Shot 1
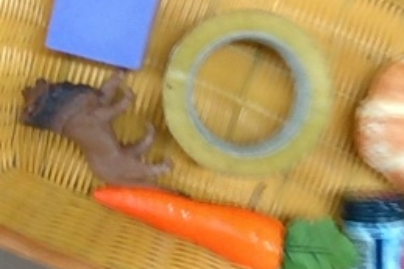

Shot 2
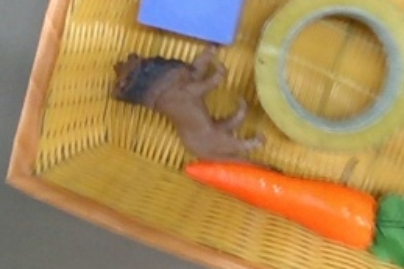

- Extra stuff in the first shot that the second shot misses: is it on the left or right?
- Right
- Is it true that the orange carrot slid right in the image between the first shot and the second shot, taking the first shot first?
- Yes
